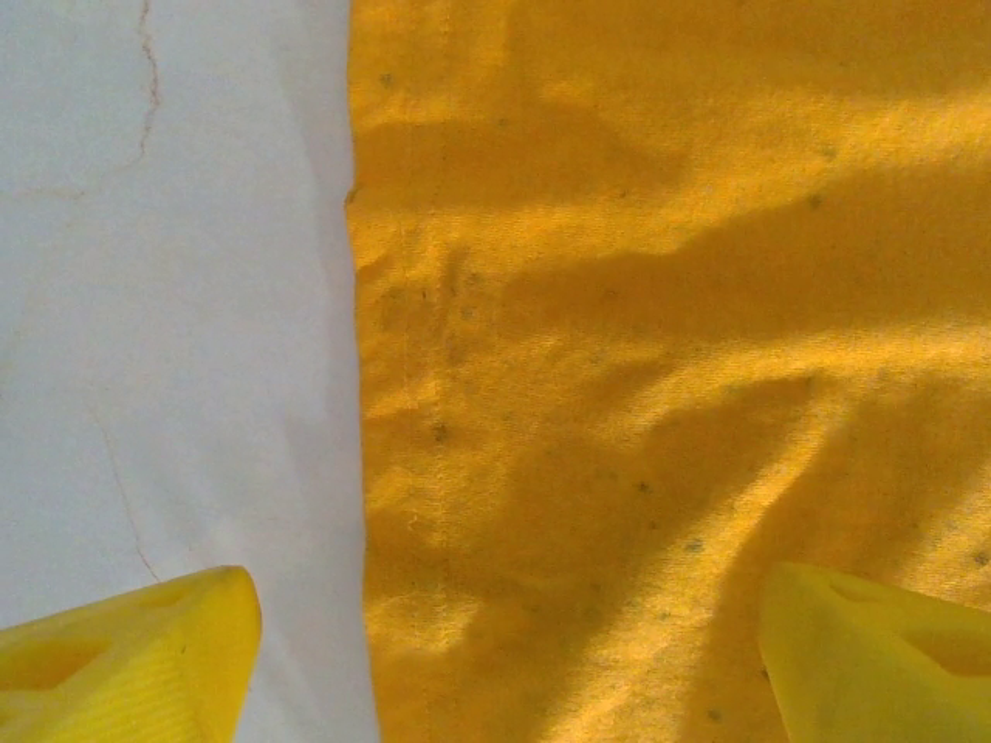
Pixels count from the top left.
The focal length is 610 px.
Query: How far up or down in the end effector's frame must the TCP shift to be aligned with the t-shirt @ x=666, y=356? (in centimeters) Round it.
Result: Up: 2 centimeters
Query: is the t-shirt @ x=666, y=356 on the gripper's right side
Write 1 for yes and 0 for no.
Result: 1
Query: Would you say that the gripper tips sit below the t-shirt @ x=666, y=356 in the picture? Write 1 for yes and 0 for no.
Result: 1
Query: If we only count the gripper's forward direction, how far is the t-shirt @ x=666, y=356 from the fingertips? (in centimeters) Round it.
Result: Approx. 4 centimeters
